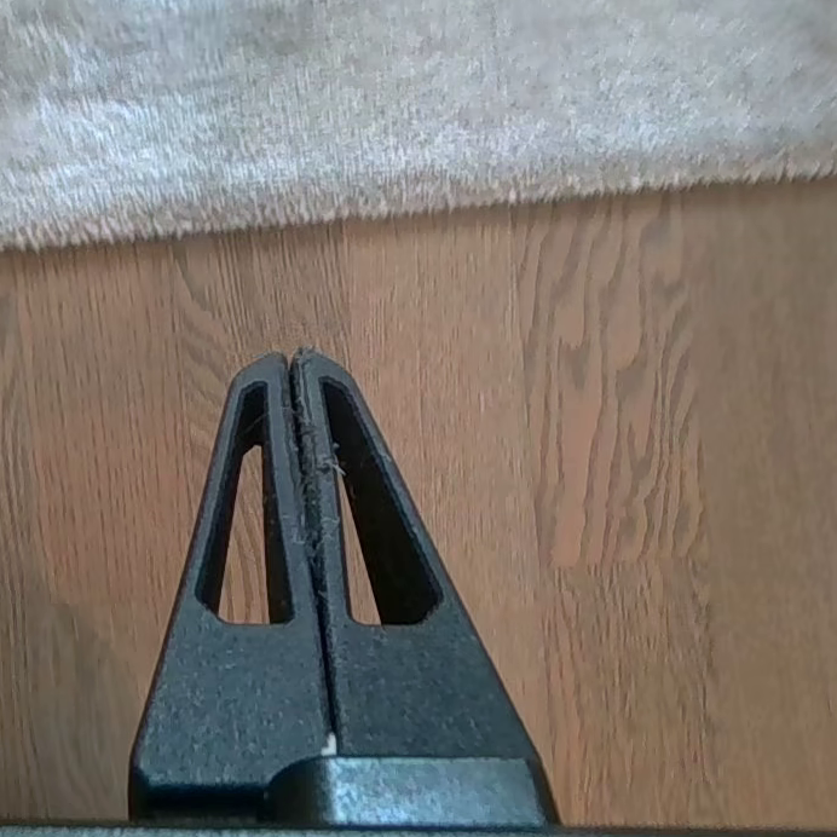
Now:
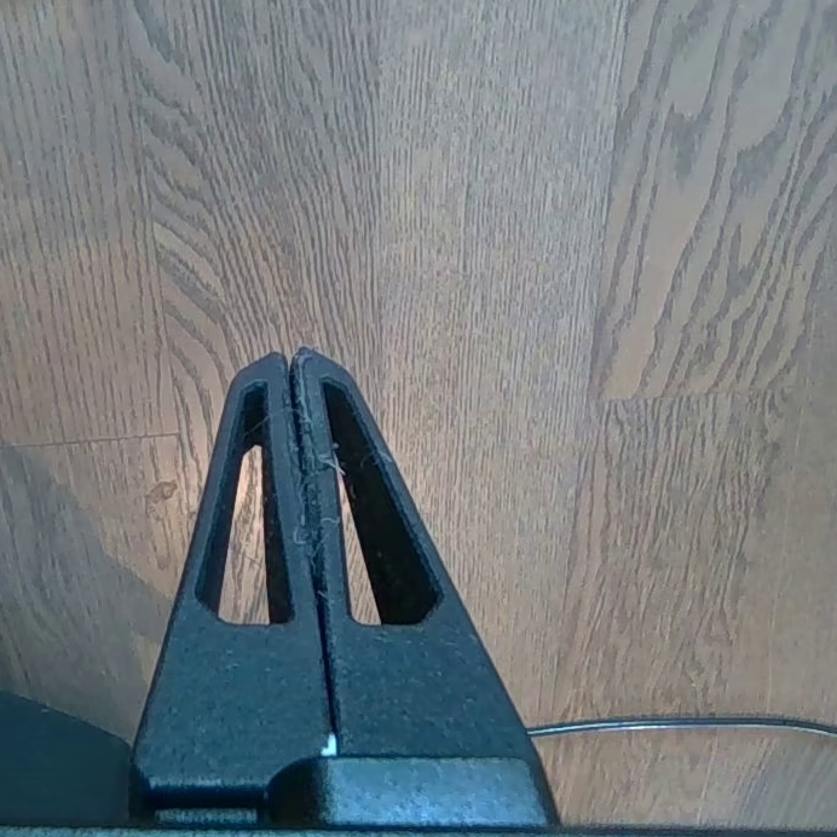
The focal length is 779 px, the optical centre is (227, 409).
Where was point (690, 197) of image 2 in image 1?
[587, 403]
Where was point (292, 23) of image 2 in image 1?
[289, 288]
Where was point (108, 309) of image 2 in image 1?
[152, 487]
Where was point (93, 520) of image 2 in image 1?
[127, 675]
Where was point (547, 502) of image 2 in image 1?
[519, 660]
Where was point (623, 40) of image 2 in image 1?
[517, 297]
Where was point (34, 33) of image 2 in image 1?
[114, 294]
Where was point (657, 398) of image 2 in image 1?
[596, 564]
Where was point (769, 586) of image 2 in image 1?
[741, 752]
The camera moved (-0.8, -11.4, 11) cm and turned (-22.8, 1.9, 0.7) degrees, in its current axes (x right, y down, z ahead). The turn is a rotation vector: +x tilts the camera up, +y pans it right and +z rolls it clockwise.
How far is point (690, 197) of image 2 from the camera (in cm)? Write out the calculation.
Match in image 1: (587, 403)
Lens distortion: small
With the camera's turn undone = (587, 403) rotated by (22.8, -1.9, -0.7) degrees = (584, 72)
Disparity in y = 72 - 197 = -125 px
Pixels from centre = 72 - 409 = -337 px
Depth = (focal length · move down - pixels from centre · move ahead) / disparity = (779 · (-11.4) - (-337) · 11) / (-125) = (-8880.6 - (-3707)) / (-125) = -5173.6 / (-125) = 41.4 cm
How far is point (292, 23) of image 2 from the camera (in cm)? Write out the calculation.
Match in image 1: (289, 288)
Lens distortion: small
With the camera's turn undone = (289, 288) rotated by (22.8, -1.9, -0.7) degrees = (267, -71)
Disparity in y = -71 - 23 = -94 px
Pixels from centre = -71 - 409 = -480 px
Depth = (focal length · move down - pixels from centre · move ahead) / disparity = (779 · (-11.4) - (-480) · 11) / (-94) = (-8880.6 - (-5280)) / (-94) = -3600.6 / (-94) = 38.3 cm
